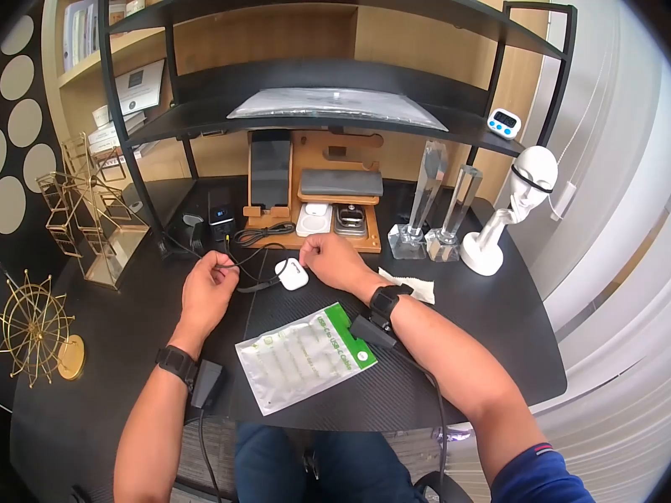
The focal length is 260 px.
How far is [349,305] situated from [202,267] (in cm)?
23.7

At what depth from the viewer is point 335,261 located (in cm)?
37.6

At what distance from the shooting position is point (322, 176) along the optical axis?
48.3cm

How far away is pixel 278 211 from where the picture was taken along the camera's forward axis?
0.474 meters

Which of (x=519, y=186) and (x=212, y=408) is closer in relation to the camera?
(x=212, y=408)

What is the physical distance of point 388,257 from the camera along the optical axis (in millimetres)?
488

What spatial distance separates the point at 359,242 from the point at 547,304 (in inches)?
17.55

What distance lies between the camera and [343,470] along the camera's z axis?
0.385 m

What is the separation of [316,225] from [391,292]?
0.720 ft

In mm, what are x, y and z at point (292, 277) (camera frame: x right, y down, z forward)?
(-70, 42, 417)

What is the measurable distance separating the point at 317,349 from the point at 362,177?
326mm

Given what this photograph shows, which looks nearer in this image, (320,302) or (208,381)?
(208,381)

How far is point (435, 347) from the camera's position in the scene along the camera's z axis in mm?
296

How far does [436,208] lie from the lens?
0.560 metres

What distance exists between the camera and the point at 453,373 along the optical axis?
0.276 m

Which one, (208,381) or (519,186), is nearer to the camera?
(208,381)

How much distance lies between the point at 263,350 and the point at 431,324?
229 mm

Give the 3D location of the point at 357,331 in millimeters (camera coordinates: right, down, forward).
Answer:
(32, 113, 356)

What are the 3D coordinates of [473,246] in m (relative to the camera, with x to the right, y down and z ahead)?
(0.287, -0.013, 0.481)

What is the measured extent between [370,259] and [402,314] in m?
0.181

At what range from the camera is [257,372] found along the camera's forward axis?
0.307 meters
